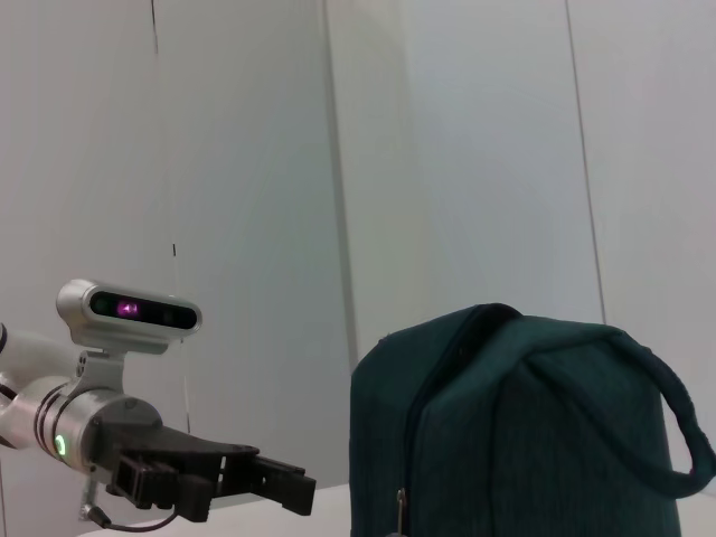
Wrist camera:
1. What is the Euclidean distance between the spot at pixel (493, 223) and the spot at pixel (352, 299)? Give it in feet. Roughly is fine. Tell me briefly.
Just about 2 ft.
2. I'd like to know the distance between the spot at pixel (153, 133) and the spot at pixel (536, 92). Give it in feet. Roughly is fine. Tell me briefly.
About 3 ft, straight-line.
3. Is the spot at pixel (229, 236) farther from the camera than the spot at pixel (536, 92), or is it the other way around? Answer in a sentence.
The spot at pixel (229, 236) is farther.
